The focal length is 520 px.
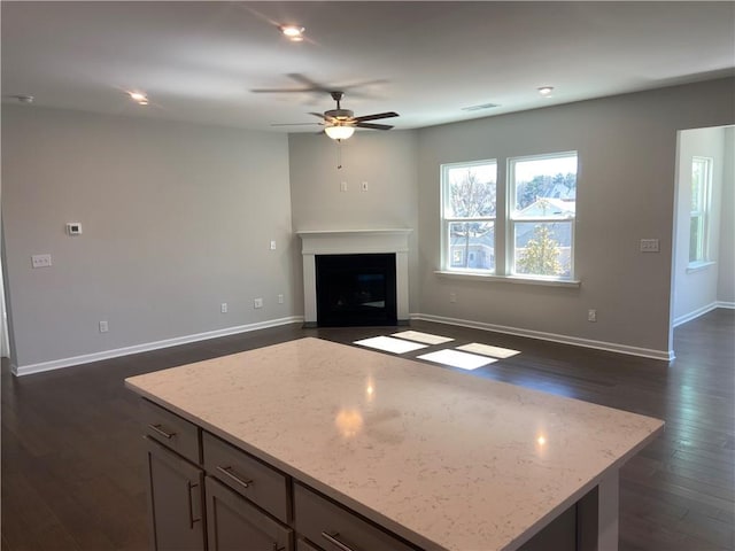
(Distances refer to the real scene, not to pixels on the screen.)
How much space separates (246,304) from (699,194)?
6.42m

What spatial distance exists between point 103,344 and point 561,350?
4962 mm

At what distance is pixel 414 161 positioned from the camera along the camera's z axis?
23.4ft

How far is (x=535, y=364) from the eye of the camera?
502 cm

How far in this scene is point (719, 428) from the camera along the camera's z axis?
11.6 ft

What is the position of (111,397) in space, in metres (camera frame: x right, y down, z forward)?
(-2.18, 1.04, 4.40)

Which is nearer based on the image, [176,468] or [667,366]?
[176,468]

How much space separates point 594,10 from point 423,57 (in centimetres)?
122

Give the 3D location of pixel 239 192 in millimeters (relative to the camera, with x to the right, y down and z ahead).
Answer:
(-1650, -1073, 6656)

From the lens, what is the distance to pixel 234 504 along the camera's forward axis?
5.01 feet

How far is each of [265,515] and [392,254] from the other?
579 centimetres

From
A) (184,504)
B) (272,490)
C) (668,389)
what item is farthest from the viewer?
(668,389)

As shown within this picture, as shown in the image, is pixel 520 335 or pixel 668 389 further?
pixel 520 335

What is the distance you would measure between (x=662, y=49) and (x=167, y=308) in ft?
18.0

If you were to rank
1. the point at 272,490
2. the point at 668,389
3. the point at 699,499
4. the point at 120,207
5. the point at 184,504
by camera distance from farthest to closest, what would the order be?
the point at 120,207 → the point at 668,389 → the point at 699,499 → the point at 184,504 → the point at 272,490

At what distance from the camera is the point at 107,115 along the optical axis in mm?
5516

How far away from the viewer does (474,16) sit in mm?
2990

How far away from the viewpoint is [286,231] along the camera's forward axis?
7160 mm

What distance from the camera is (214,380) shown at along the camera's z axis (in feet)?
6.43

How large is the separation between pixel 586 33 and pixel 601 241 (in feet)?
8.95

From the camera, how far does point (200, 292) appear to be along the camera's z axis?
6.39 m

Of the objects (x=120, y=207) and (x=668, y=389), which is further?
(x=120, y=207)

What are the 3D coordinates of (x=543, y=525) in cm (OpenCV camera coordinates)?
(35, 50, 104)
